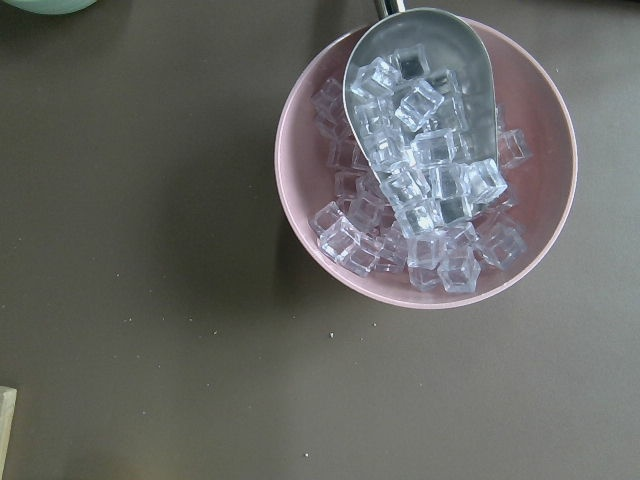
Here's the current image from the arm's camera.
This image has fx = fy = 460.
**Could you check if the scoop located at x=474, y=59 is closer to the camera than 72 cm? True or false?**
true

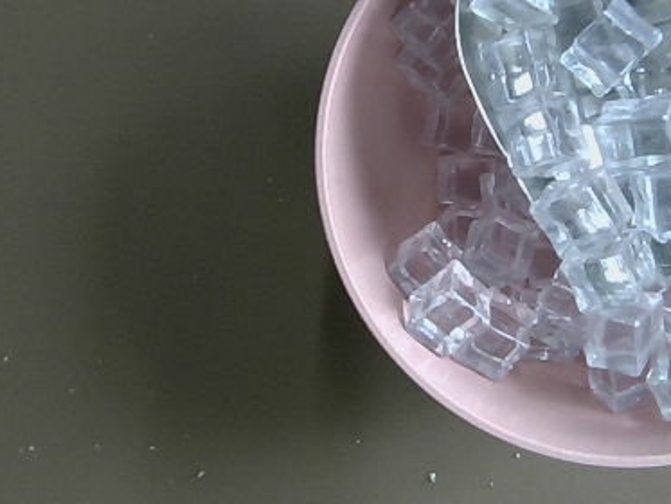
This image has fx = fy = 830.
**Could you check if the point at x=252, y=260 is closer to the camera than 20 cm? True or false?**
false

